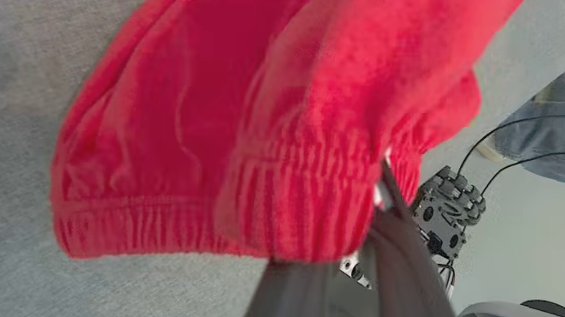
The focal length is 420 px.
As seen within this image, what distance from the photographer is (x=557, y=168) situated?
28.41 inches

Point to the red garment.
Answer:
(303, 52)

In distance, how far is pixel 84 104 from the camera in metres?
0.149

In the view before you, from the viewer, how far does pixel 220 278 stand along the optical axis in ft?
0.715

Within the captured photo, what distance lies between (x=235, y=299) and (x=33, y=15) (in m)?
0.162

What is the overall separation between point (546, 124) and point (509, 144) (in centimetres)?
8.6

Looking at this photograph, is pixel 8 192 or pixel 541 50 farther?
pixel 541 50

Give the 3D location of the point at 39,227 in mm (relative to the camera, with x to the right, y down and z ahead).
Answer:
(-85, 24, 158)

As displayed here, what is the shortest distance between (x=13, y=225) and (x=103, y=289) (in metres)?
0.045

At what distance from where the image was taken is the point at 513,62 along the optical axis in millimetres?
334

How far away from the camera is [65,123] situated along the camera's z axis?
150 millimetres

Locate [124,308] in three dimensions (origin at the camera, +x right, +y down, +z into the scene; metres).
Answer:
(-0.067, 0.064, 0.191)

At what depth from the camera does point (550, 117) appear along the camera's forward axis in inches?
28.47

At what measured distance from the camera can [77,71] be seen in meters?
0.148

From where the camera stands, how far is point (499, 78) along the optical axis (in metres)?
0.329
